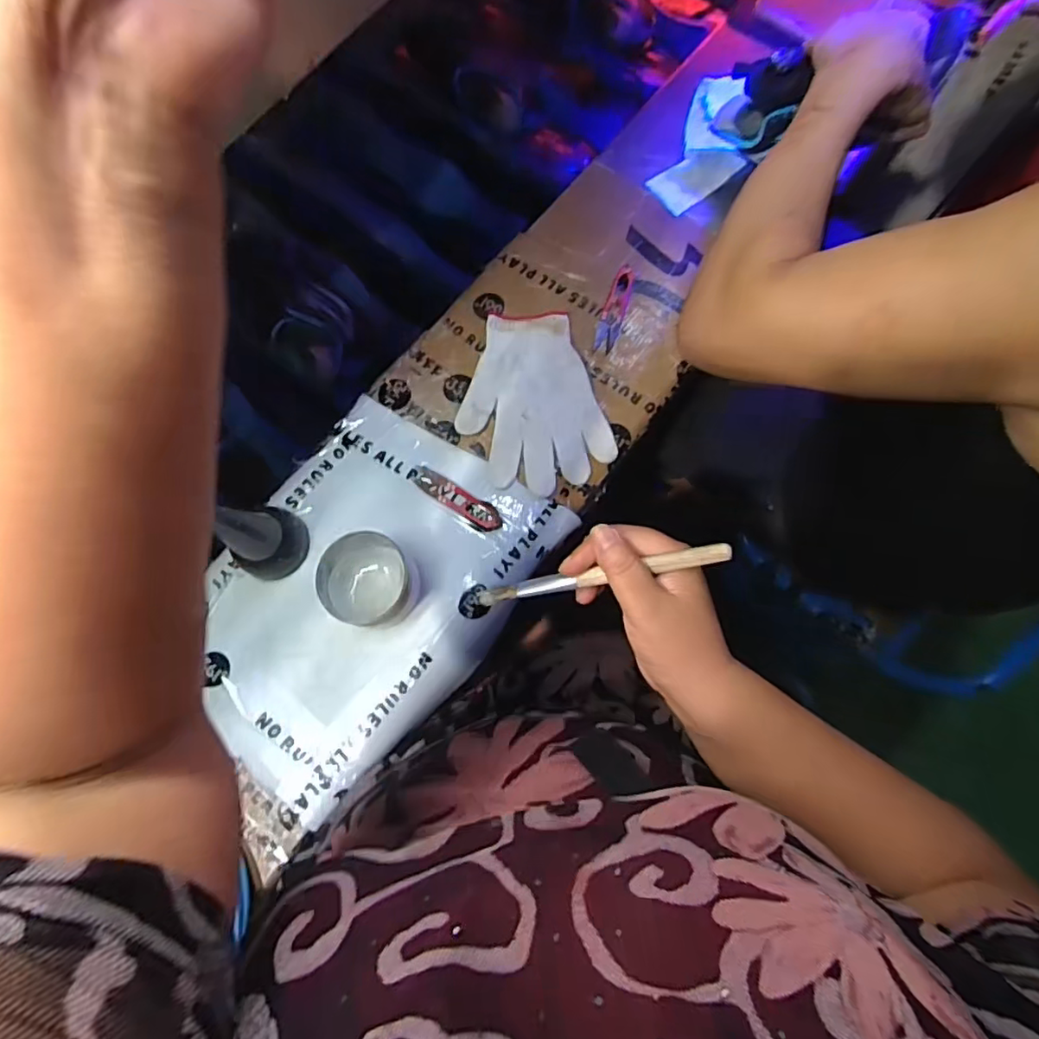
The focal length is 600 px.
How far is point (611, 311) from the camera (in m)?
0.638
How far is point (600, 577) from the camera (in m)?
0.365
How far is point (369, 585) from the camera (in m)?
0.531
